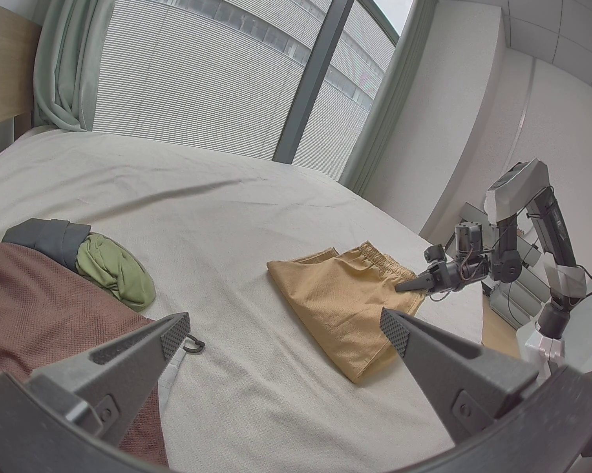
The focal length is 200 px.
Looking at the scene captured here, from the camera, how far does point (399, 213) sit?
1.985 meters

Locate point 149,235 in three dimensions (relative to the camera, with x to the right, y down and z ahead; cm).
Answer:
(-27.8, 0.4, 33.3)

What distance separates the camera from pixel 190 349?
8.59 inches

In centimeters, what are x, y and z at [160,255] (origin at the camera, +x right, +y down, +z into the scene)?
(-23.4, 3.9, 31.1)

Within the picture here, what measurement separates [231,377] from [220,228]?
0.320 metres

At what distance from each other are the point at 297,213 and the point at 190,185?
36.4cm

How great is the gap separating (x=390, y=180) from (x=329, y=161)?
0.720 m

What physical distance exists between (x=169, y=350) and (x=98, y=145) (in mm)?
920

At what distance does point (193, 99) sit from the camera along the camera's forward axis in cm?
90.3

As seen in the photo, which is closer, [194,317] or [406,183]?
[194,317]

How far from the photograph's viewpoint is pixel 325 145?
1668 millimetres

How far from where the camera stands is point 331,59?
1.188m

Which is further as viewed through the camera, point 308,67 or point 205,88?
point 308,67

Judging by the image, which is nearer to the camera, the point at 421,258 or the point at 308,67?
the point at 421,258

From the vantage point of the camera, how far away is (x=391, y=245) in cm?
79.3

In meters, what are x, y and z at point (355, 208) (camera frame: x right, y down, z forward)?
(0.319, -0.144, 1.062)

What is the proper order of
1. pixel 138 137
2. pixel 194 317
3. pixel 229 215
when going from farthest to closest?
1. pixel 138 137
2. pixel 229 215
3. pixel 194 317

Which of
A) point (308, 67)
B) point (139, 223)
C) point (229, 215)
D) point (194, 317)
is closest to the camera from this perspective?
point (194, 317)

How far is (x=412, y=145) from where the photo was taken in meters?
1.786

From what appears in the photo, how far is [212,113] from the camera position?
40.28 inches

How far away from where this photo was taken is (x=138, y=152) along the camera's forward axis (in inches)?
24.31

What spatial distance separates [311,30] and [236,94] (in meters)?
0.783

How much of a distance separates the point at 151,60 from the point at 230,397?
4.304 feet
